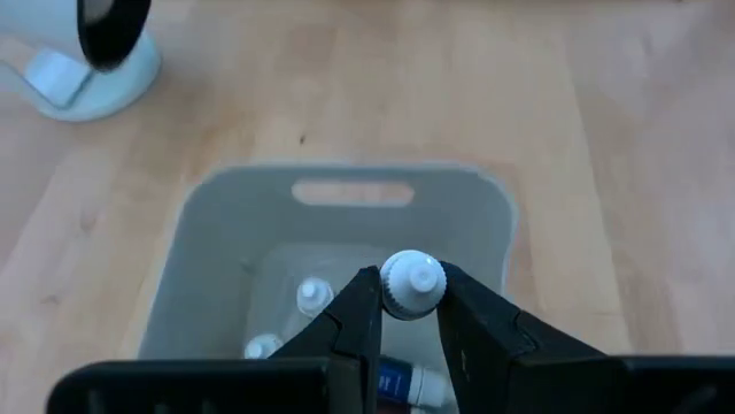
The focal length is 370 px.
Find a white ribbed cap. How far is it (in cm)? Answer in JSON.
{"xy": [315, 294], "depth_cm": 19.7}
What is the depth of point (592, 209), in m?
0.225
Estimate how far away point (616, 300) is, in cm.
20.1
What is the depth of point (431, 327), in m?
0.198
